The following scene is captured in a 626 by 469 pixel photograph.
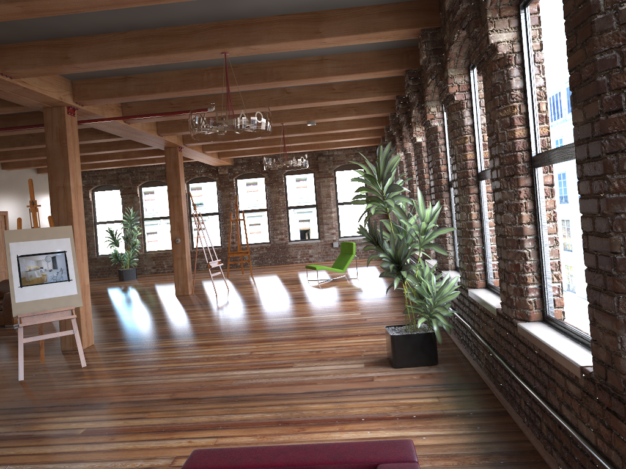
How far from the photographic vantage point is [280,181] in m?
15.9

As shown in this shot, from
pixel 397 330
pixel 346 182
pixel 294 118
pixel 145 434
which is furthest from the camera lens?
pixel 346 182

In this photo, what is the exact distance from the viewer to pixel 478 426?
356 cm

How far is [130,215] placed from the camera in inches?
641

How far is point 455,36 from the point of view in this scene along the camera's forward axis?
4457 mm

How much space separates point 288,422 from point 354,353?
5.95 feet

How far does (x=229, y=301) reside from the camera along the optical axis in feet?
32.5

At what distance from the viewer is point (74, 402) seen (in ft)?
15.5

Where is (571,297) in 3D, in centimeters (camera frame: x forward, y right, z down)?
(297, 142, 48)

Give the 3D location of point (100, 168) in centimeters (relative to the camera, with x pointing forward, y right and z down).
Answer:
(1450, -569, -109)

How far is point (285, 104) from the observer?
26.5ft

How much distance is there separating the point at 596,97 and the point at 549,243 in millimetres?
1337

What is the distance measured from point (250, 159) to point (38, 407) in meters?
11.7

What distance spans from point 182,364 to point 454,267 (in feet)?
10.6

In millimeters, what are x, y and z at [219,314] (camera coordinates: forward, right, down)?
(8621, -1484, 1669)

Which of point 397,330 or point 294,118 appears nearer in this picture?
point 397,330

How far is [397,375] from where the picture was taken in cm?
476

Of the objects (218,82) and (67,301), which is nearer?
(67,301)

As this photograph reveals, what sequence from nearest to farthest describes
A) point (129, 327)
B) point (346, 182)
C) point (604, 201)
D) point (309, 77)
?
point (604, 201) → point (309, 77) → point (129, 327) → point (346, 182)

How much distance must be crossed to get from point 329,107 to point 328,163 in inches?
248

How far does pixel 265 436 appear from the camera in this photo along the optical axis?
12.1ft

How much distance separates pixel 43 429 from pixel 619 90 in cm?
439
